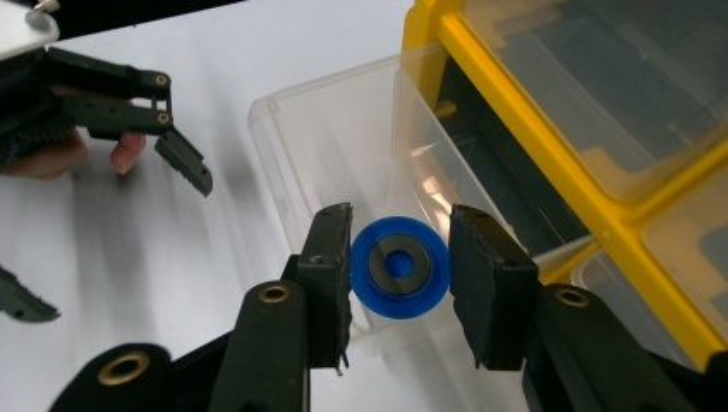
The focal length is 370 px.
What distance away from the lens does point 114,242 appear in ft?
0.824

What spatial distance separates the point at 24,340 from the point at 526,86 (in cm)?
30.5

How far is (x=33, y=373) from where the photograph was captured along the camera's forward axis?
212 mm

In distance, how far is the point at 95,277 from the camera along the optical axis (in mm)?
239

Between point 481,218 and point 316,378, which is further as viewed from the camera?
point 316,378

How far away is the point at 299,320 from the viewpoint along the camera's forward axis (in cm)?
6.1

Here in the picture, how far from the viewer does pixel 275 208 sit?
0.862 ft

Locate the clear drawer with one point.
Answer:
(344,146)

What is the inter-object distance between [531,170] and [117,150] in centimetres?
25.6

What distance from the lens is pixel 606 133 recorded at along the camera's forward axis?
123 millimetres

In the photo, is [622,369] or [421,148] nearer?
[622,369]

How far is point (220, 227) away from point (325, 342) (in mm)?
205

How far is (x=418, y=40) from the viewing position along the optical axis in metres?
0.198

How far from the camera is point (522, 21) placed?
14.6 centimetres

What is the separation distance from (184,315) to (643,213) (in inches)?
9.24

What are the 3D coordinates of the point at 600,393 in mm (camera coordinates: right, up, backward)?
(30, -24, -47)

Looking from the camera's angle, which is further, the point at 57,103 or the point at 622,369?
the point at 57,103

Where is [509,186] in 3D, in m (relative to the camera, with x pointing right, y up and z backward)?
(0.099, 0.013, -0.252)
